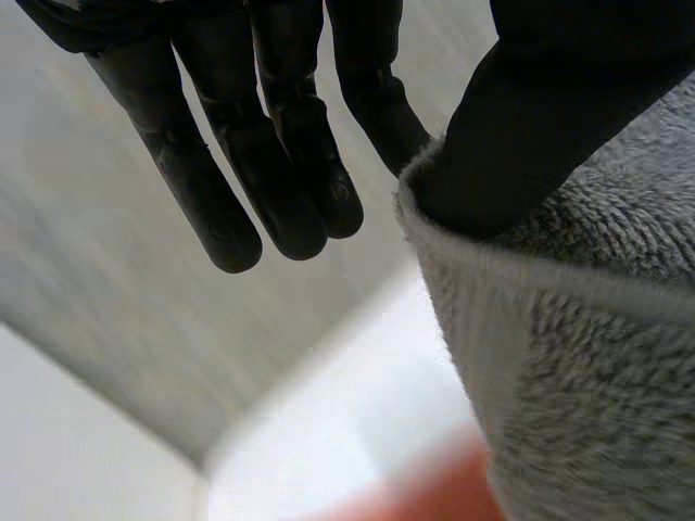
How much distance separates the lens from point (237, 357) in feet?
2.000

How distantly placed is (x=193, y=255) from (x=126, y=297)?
10.0cm

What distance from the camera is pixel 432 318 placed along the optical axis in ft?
1.684

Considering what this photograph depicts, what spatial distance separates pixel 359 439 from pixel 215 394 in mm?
265

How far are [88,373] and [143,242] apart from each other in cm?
19.0

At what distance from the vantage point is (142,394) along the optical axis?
22.96 inches

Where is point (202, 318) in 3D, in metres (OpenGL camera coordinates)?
(-0.199, -0.074, -0.581)

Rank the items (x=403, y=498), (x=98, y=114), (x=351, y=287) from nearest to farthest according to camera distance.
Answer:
(x=403, y=498), (x=98, y=114), (x=351, y=287)

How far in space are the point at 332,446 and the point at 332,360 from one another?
0.145 metres

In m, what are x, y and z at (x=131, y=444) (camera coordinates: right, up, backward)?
(-0.281, -0.234, -0.549)

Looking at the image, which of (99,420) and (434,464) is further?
(99,420)

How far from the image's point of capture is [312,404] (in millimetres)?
551

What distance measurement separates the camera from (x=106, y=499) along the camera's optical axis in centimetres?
46.3

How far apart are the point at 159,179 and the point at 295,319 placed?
261 mm

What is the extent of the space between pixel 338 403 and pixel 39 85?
500mm

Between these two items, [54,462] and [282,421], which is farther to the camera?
[282,421]

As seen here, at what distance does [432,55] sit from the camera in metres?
0.581

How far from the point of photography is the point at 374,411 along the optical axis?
46.3 centimetres

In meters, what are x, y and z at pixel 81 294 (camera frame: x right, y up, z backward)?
(-0.333, -0.038, -0.529)

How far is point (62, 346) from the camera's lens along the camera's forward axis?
0.536 m

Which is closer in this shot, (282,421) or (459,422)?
(459,422)

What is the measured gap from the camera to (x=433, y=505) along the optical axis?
335 millimetres

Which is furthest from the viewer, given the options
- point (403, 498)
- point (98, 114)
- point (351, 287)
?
point (351, 287)
